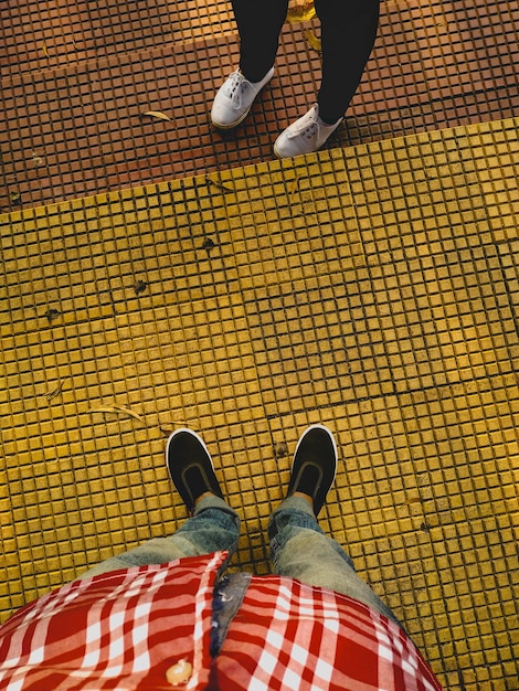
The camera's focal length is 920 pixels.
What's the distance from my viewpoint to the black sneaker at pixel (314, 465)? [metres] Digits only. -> 2.22
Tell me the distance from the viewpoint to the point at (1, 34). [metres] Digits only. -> 2.46
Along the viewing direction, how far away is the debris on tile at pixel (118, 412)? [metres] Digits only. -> 2.30
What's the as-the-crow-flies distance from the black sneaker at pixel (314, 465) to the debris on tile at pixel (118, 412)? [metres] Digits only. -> 0.51
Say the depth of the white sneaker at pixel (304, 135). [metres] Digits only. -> 2.33
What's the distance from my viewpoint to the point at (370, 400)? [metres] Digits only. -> 2.30
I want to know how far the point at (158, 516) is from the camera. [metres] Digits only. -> 2.27
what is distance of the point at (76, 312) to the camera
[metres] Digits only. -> 2.34
